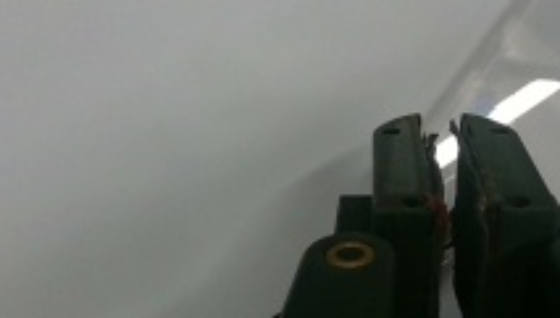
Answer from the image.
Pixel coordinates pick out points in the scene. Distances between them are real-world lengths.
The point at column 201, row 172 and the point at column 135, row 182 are 15 mm apart.
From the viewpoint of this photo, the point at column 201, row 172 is 134 mm away.
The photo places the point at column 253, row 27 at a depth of 149 mm.
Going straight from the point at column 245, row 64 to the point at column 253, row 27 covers 11 mm.
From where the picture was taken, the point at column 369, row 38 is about 141 mm away.
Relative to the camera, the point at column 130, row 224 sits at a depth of 132 mm.
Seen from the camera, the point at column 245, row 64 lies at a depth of 144 mm.
